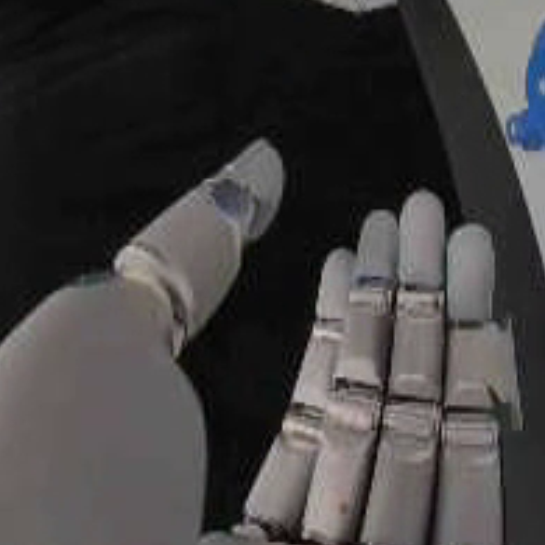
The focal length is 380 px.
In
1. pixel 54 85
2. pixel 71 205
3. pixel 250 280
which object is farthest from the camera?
pixel 54 85

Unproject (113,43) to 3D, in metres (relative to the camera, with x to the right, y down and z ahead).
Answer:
(-0.503, -0.617, 1.095)

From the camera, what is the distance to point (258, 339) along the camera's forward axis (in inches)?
25.34

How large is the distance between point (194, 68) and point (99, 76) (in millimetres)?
338

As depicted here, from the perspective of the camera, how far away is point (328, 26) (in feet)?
3.020

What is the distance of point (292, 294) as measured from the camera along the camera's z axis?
2.190 feet

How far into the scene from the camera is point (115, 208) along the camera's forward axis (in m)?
0.827

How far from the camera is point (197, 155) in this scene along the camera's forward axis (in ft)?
2.743

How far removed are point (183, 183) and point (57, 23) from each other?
1044 millimetres

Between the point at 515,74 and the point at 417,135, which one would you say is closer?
the point at 515,74

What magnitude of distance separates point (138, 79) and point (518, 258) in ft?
3.325

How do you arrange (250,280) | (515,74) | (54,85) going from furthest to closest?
(54,85)
(250,280)
(515,74)

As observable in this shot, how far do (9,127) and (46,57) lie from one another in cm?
27.7

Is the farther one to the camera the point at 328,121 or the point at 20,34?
the point at 20,34

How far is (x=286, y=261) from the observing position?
2.279 feet

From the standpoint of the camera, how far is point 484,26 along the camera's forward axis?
264 millimetres

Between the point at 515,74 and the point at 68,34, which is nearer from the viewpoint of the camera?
the point at 515,74

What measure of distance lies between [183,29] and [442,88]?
0.874 m

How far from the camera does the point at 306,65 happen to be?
2.885 feet

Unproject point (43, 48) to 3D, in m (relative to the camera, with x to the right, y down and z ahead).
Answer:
(-0.864, -0.725, 1.214)

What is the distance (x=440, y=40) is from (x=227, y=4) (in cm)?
84.2

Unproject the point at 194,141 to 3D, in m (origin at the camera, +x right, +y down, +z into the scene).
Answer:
(-0.178, -0.248, 0.855)

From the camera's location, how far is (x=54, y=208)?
872mm
